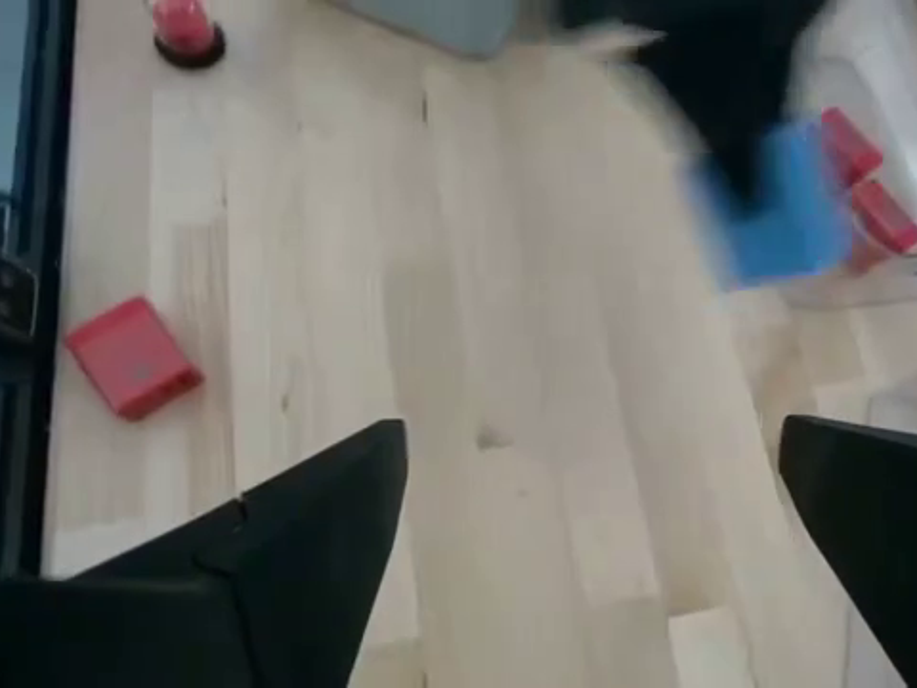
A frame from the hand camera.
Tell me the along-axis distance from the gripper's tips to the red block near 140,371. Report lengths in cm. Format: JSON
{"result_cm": 21.6}
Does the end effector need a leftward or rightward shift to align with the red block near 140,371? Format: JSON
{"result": "left"}
